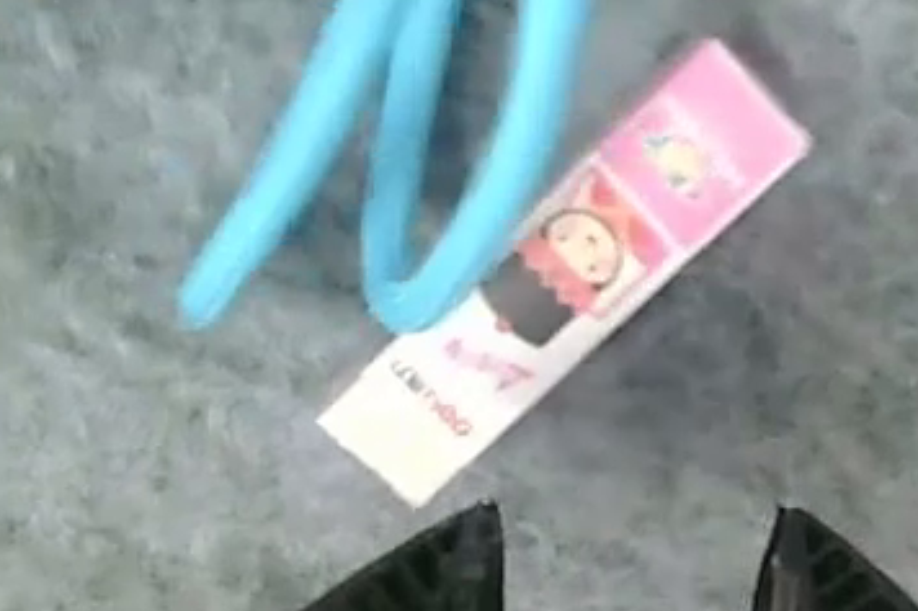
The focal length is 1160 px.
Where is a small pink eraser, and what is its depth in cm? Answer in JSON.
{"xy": [710, 143], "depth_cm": 12.0}
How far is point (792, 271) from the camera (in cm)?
14.0
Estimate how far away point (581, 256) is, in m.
0.122
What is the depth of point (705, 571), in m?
0.149
